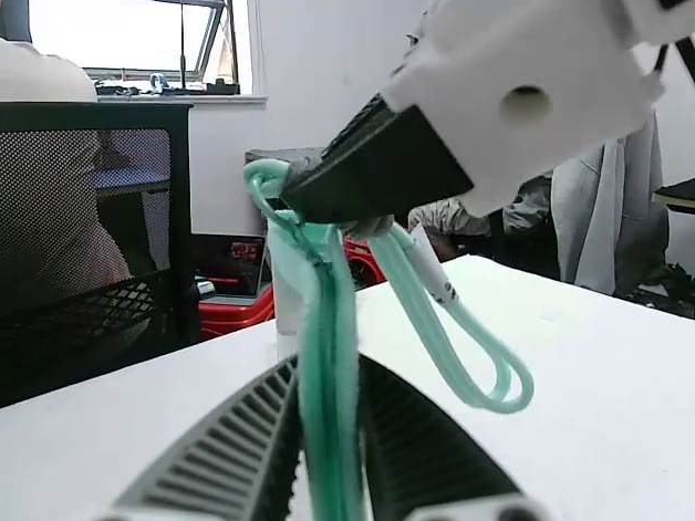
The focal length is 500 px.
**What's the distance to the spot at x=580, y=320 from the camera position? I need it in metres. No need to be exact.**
About 0.57m.

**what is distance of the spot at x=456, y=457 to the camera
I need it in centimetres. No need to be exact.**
About 9cm.

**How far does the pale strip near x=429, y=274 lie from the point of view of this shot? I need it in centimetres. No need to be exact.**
About 22cm.

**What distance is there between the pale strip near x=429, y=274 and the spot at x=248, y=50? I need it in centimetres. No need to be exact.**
About 223cm.

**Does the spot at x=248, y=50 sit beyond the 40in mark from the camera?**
Yes.

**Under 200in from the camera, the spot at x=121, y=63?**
Yes.

